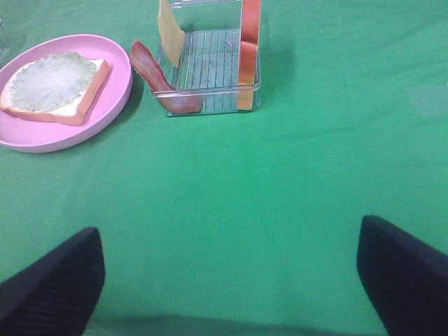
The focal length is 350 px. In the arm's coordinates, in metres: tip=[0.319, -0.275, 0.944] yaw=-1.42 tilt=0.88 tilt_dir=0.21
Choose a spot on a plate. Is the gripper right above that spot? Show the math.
Plate: pixel (24, 136)
Going straight down, the gripper lands at: (234, 311)
Offset right in the picture: about -0.260 m
Offset up in the picture: about 0.210 m
Picture right, in the arm's axes = (cos(yaw), sin(yaw)) = (cos(-1.42), sin(-1.42)) = (0.150, -0.989)
Picture up, in the arm's axes = (-sin(yaw), cos(yaw)) = (0.989, 0.150)
Move = offset right * picture right + offset up * picture up = -0.260 * (0.150, -0.989) + 0.210 * (0.989, 0.150) = (0.169, 0.289) m
Target = tip + move = (0.319, -0.275) + (0.169, 0.289) = (0.488, 0.014) m
Distance to move = sqrt(0.169^2 + 0.289^2) = 0.335 m
Lined up (within 0.02 m)? 0.335 >= 0.02, so no
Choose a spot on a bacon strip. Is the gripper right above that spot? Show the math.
Bacon strip: pixel (143, 62)
Going straight down, the gripper lands at: (234, 311)
Offset right in the picture: about -0.096 m
Offset up in the picture: about 0.257 m
Picture right, in the arm's axes = (cos(yaw), sin(yaw)) = (cos(-1.42), sin(-1.42)) = (0.150, -0.989)
Picture up, in the arm's axes = (-sin(yaw), cos(yaw)) = (0.989, 0.150)
Move = offset right * picture right + offset up * picture up = -0.096 * (0.150, -0.989) + 0.257 * (0.989, 0.150) = (0.240, 0.133) m
Target = tip + move = (0.319, -0.275) + (0.240, 0.133) = (0.559, -0.142) m
Distance to move = sqrt(0.240^2 + 0.133^2) = 0.274 m
Lined up (within 0.02 m)? 0.274 >= 0.02, so no
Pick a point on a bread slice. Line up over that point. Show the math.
Bread slice: pixel (71, 113)
Going straight down, the gripper lands at: (234, 311)
Offset right in the picture: about -0.196 m
Offset up in the picture: about 0.228 m
Picture right, in the arm's axes = (cos(yaw), sin(yaw)) = (cos(-1.42), sin(-1.42)) = (0.150, -0.989)
Picture up, in the arm's axes = (-sin(yaw), cos(yaw)) = (0.989, 0.150)
Move = offset right * picture right + offset up * picture up = -0.196 * (0.150, -0.989) + 0.228 * (0.989, 0.150) = (0.196, 0.228) m
Target = tip + move = (0.319, -0.275) + (0.196, 0.228) = (0.515, -0.047) m
Distance to move = sqrt(0.196^2 + 0.228^2) = 0.301 m
Lined up already (within 0.02 m)? 0.301 >= 0.02, so no
